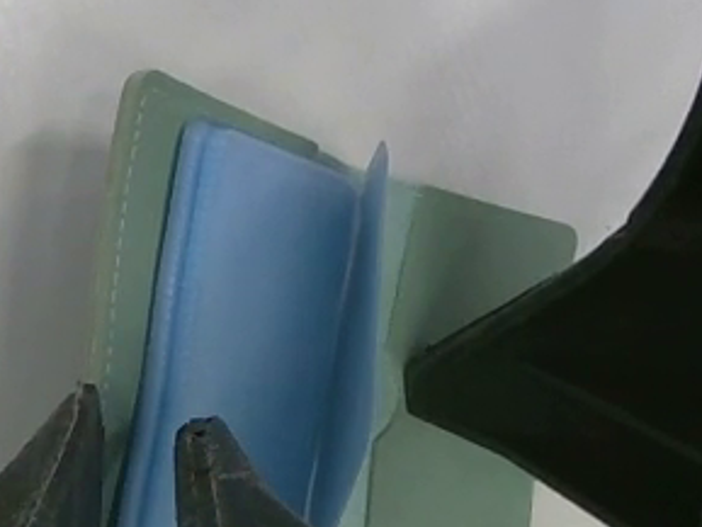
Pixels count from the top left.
Question: Of the two, pixel (127, 66) and pixel (404, 120), which is closest to the camera?
Answer: pixel (127, 66)

Question: I'm trying to tell which is farther from the camera, pixel (127, 40) or pixel (521, 397).
Answer: pixel (521, 397)

Question: Is pixel (654, 399) out past 100 millimeters from the camera?
Answer: yes

Question: How much is the distance from pixel (127, 40) to pixel (409, 275) (mm)?
Answer: about 90 millimeters

